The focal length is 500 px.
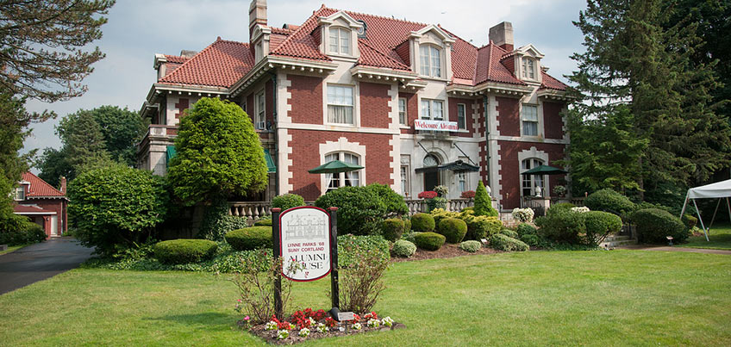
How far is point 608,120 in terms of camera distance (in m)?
24.7

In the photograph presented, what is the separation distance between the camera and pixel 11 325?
7.53m

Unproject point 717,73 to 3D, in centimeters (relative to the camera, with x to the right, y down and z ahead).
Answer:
(1877, -533, 2653)

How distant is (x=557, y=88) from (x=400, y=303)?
73.8ft

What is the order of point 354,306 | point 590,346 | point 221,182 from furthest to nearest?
1. point 221,182
2. point 354,306
3. point 590,346

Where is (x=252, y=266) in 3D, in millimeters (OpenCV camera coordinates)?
(-1636, 1343, 7184)

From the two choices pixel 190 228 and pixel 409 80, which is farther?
pixel 409 80

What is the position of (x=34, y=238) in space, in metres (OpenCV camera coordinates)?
(-21.82, 4.26, 32.78)

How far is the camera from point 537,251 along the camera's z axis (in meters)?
16.2

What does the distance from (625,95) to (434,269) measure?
734 inches

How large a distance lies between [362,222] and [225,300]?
714 centimetres

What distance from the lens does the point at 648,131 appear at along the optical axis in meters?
24.2

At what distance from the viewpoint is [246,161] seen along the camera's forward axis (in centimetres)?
1650

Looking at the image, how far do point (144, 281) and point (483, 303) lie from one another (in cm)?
792

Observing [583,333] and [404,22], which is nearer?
[583,333]

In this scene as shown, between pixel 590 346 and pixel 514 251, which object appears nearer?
pixel 590 346

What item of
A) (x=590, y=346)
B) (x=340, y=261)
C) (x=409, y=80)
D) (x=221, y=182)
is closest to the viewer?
(x=590, y=346)

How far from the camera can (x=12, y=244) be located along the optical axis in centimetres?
3028

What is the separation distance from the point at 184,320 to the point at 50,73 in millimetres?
9199

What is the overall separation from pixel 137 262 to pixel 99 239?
5.32 ft

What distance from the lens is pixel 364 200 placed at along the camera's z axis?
15820 mm

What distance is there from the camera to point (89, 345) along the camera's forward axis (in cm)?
633

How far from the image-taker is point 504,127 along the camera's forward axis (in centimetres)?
2612
